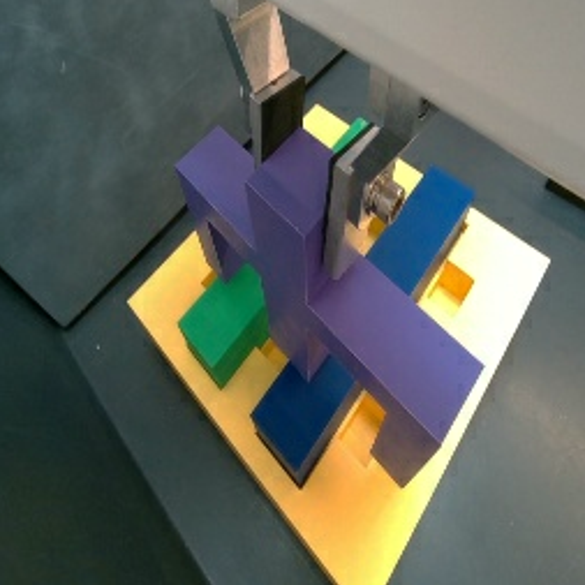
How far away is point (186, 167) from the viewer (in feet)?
0.60

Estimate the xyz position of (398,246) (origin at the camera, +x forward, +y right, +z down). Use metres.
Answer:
(0.251, 0.073, -0.024)

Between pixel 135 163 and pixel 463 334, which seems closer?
pixel 463 334

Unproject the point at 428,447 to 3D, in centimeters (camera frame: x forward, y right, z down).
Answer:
(13.3, 5.0, 4.3)

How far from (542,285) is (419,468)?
0.818 ft

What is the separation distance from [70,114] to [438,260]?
331 millimetres

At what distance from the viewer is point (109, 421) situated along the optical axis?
295 millimetres

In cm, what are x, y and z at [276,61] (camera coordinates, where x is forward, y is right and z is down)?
(12.8, -0.6, -6.2)

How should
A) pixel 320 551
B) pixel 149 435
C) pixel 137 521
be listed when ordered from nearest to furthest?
pixel 320 551
pixel 137 521
pixel 149 435

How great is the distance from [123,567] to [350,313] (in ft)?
0.56

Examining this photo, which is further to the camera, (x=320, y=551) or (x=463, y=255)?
(x=463, y=255)

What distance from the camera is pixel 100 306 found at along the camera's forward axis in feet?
1.14

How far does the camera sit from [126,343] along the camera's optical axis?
1.072ft

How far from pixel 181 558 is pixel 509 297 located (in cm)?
26.7

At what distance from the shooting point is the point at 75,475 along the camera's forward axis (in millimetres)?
219

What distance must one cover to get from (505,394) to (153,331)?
27.5 cm

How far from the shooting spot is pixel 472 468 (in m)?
0.27

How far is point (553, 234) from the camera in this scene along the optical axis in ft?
1.14

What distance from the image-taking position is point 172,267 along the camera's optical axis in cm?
29.2

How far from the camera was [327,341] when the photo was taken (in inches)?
5.96

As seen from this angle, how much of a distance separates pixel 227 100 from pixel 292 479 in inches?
12.36

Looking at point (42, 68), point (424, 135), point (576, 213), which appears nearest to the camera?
point (42, 68)

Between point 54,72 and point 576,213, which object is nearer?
point 54,72
